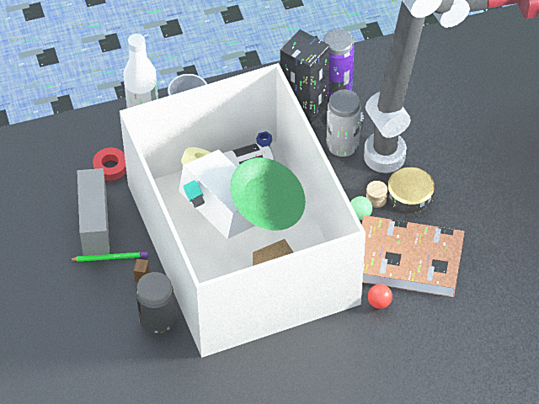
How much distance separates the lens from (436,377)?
10.237 feet

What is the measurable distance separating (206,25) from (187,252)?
135.4cm

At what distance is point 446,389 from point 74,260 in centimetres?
70.7

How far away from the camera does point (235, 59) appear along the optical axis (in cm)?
445.2

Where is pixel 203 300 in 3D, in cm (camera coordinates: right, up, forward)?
(-11.0, -16.4, 300.7)

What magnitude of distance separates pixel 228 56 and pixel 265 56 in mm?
91

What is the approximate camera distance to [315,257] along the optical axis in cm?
303.3

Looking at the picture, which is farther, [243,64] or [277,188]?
[243,64]

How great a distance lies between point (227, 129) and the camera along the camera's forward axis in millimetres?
3336

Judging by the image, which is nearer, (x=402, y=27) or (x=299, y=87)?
(x=402, y=27)

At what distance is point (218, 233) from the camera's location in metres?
3.297

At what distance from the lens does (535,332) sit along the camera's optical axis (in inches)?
124.93

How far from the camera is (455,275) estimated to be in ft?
10.524

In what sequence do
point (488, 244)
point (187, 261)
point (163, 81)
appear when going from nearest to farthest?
point (187, 261)
point (488, 244)
point (163, 81)

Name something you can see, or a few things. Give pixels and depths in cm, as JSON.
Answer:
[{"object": "ball", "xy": [361, 206], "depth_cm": 328.5}, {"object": "jar", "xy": [340, 60], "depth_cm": 337.7}]

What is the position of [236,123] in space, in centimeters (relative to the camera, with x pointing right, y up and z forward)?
(-6.1, 14.5, 333.2)

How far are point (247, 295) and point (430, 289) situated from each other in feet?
1.196

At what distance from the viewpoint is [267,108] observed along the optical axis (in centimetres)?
333.3
